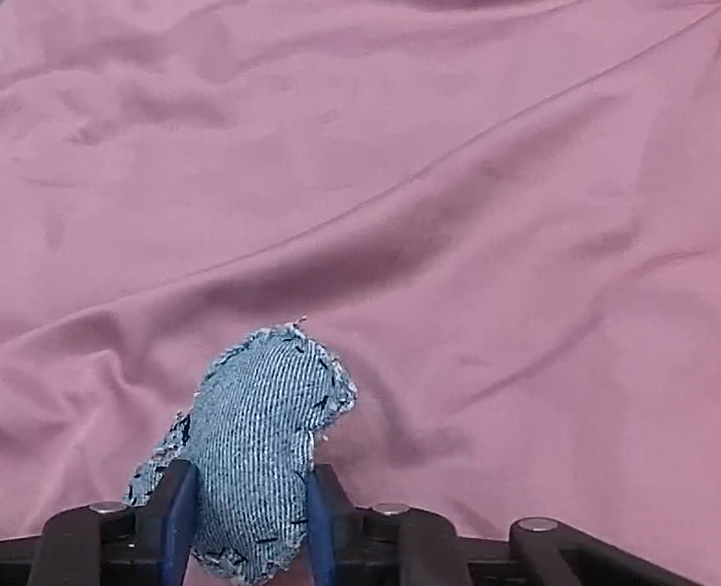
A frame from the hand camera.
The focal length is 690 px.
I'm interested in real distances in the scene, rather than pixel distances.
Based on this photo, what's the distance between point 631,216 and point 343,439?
12.1 centimeters

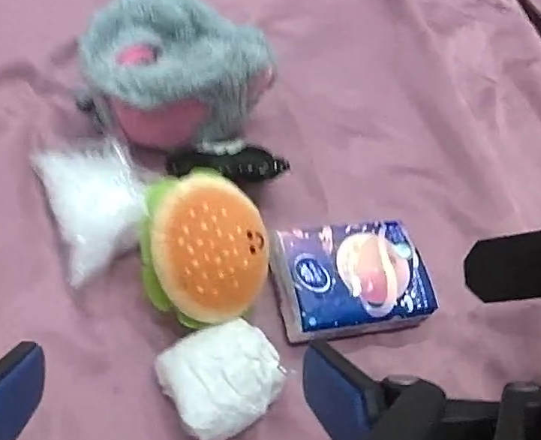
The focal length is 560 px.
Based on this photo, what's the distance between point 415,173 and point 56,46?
23.4 centimeters

